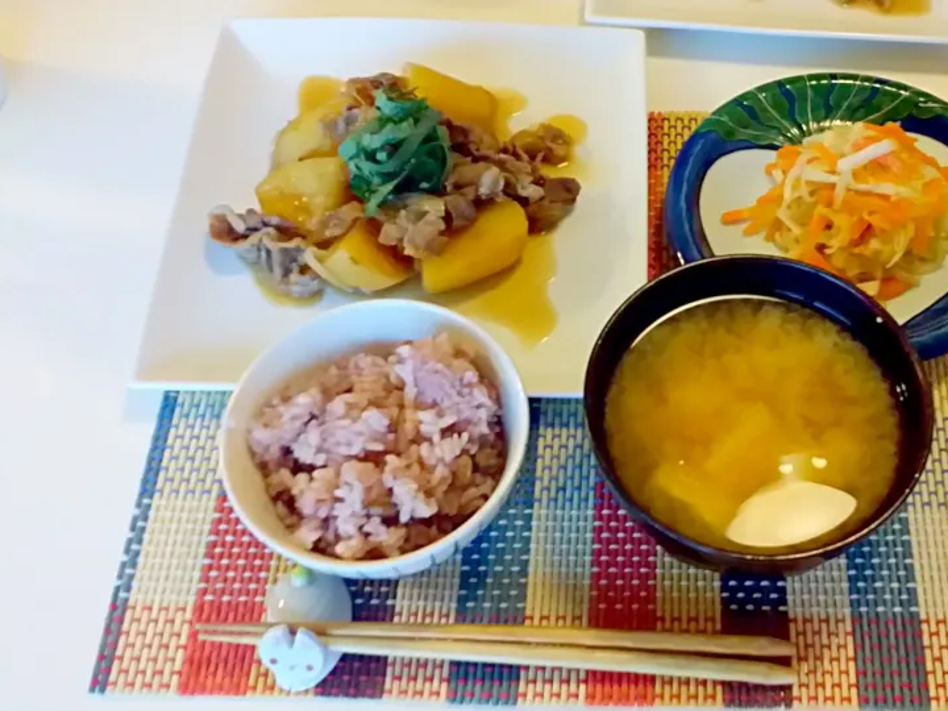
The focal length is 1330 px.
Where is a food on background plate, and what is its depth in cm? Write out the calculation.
Location: (398, 188)
Edge pixels: (208, 220), (572, 157)
Apparent span = √((572 - 208)² + (220 - 157)²) = 369 px
Actual span ≈ 15.7 cm
Distance from the camera = focal length × actual span / apparent span = 1330 × 15.7 / 369 = 56.6 cm
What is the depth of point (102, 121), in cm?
63.6
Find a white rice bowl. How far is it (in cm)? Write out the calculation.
Location: (365, 436)
Edge pixels: (225, 489), (523, 391)
Apparent span = √((523 - 225)² + (489 - 391)²) = 314 px
Actual span ≈ 11.7 cm
Distance from the camera = focal length × actual span / apparent span = 1330 × 11.7 / 314 = 49.6 cm
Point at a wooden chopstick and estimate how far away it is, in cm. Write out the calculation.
Location: (537, 639)
Edge pixels: (200, 628), (790, 644)
Apparent span = √((790 - 200)² + (644 - 628)²) = 590 px
Actual span ≈ 21.6 cm
Distance from the camera = focal length × actual span / apparent span = 1330 × 21.6 / 590 = 48.7 cm
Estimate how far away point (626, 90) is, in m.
0.62
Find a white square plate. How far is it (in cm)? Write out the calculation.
Location: (478, 54)
Edge pixels: (170, 232), (644, 129)
Apparent span = √((644 - 170)² + (232 - 129)²) = 485 px
Actual span ≈ 21.9 cm
Distance from the camera = focal length × actual span / apparent span = 1330 × 21.9 / 485 = 60.1 cm
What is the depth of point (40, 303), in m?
0.58
